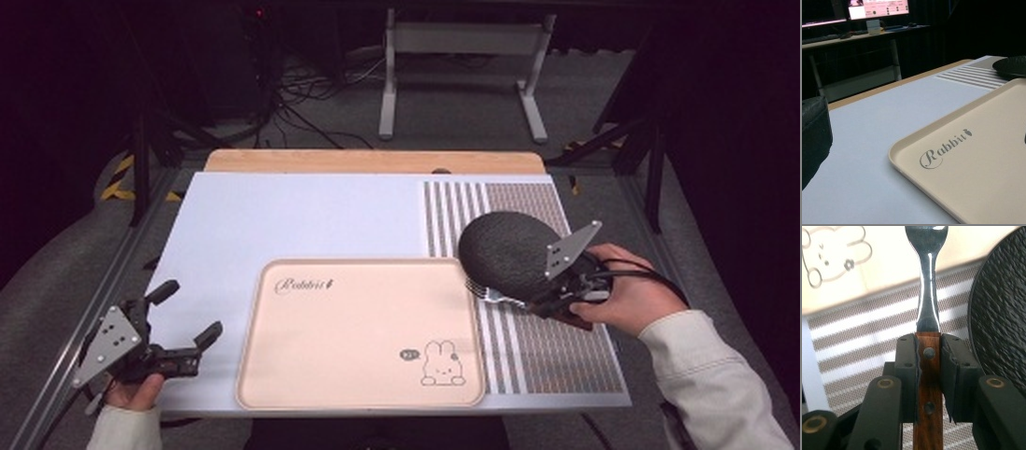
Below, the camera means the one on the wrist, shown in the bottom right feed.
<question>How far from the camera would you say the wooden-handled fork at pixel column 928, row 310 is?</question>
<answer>That's 9 centimeters.</answer>
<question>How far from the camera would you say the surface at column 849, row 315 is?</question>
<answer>That's 20 centimeters.</answer>
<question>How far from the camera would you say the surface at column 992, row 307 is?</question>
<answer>That's 19 centimeters.</answer>
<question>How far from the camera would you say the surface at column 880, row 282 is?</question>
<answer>That's 21 centimeters.</answer>
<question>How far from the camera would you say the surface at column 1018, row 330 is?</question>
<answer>That's 19 centimeters.</answer>
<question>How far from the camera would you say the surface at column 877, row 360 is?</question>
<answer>That's 20 centimeters.</answer>
